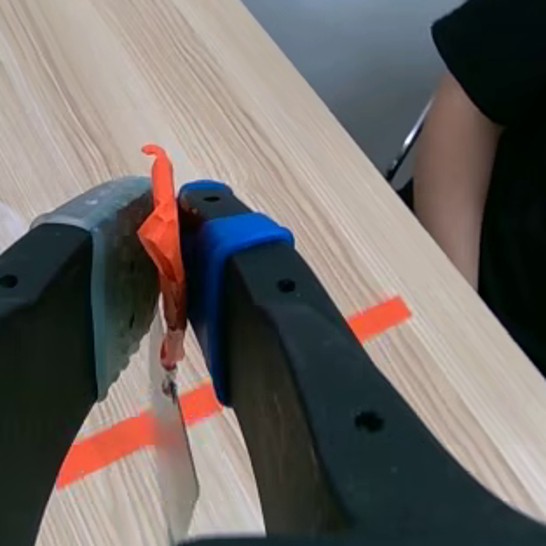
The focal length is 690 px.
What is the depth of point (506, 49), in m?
0.675
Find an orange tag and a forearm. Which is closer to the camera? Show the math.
Orange tag: pixel (159, 232), depth ≈ 11.3 cm
Forearm: pixel (457, 145), depth ≈ 72.2 cm
Comparison: 11.3 < 72.2
Closer: orange tag
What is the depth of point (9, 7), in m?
0.624
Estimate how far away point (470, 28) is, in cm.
70.2
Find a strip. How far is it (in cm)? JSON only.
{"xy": [116, 442], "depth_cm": 41.3}
